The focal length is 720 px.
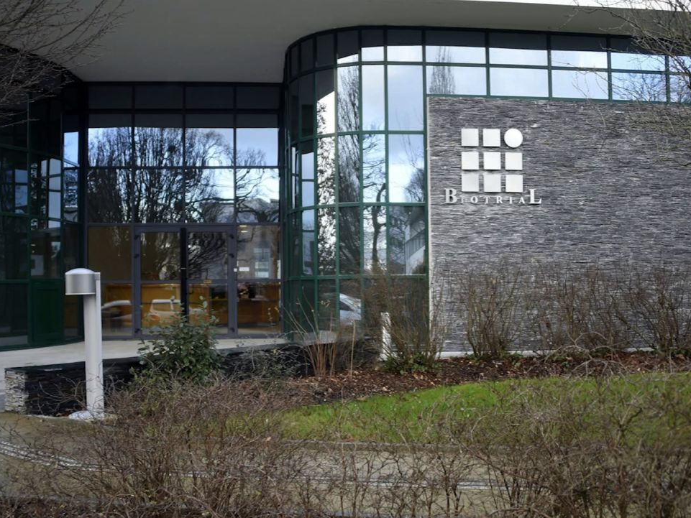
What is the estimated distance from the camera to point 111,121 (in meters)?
17.5

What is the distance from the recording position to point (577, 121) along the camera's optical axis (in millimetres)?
14161

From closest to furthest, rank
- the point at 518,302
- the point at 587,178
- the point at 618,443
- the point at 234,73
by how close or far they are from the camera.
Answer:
1. the point at 618,443
2. the point at 518,302
3. the point at 587,178
4. the point at 234,73

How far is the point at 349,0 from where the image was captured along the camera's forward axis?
515 inches

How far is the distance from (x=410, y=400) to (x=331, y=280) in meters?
6.07

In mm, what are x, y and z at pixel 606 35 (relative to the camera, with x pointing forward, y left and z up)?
(14524, -5243, 4493)

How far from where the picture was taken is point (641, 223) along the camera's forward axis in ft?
46.4

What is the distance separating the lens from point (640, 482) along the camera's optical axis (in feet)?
10.7

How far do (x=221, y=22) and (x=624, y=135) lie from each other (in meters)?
8.21

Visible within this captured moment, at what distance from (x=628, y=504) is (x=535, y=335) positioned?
8.09 meters

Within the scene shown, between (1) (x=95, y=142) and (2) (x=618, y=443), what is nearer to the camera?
(2) (x=618, y=443)

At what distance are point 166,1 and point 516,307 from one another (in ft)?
26.7

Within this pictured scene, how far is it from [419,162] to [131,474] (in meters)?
10.7

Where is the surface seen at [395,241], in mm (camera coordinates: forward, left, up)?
(13754, -958, 330)

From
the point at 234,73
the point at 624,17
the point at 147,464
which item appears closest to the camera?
the point at 147,464

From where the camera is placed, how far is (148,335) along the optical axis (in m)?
16.5

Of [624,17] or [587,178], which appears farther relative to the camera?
[587,178]

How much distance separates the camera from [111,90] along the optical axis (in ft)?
57.6

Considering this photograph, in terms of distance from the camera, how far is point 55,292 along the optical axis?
54.9ft

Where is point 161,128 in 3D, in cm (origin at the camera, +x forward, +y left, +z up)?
(1756, 448, 319)

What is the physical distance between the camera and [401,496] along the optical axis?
3.69m

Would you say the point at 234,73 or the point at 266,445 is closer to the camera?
the point at 266,445

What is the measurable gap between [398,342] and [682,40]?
5.15m
